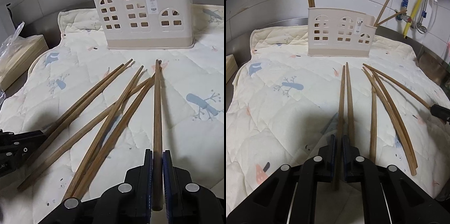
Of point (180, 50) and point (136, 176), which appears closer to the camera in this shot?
point (136, 176)

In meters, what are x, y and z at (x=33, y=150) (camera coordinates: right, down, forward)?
(-0.103, 0.046, 0.201)

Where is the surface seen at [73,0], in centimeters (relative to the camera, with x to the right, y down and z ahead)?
(-14.6, -34.7, 46.0)

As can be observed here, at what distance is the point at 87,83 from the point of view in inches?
11.60

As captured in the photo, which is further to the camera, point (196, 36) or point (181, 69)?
point (196, 36)

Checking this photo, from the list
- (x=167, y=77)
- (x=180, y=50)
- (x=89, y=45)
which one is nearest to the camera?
(x=167, y=77)

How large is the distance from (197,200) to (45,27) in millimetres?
663

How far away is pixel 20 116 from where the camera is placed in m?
0.298

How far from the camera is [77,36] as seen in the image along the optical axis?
473 millimetres

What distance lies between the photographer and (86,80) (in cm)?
30.4

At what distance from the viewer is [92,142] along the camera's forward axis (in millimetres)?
186

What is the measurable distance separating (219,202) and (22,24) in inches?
24.08

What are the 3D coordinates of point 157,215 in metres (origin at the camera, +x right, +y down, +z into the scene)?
(0.032, 0.085, 0.119)

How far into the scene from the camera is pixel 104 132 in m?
0.196

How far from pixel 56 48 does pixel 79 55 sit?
4.46 inches

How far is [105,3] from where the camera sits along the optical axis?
29.7cm

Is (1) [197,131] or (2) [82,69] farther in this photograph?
(2) [82,69]

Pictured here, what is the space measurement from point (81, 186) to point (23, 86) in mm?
331

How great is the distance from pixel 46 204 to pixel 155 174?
0.127 metres

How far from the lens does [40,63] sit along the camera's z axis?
42.6 cm

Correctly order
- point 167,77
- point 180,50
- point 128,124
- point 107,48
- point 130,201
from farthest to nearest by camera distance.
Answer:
point 107,48 > point 180,50 > point 167,77 > point 128,124 > point 130,201

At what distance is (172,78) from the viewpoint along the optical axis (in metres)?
0.235

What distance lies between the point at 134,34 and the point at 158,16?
0.211ft
